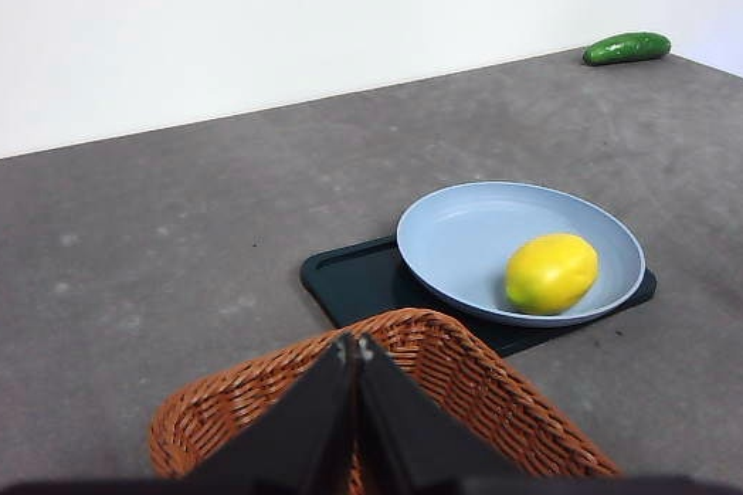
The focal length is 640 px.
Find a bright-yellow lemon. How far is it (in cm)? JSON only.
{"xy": [552, 274], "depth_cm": 48.3}
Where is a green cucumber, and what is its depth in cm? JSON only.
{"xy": [627, 50], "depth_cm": 101.4}
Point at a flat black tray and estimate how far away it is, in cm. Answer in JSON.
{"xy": [350, 288], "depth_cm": 53.1}
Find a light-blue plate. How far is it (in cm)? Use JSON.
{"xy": [485, 231], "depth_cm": 60.6}
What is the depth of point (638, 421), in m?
0.426
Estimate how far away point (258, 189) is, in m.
0.671
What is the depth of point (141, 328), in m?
0.489
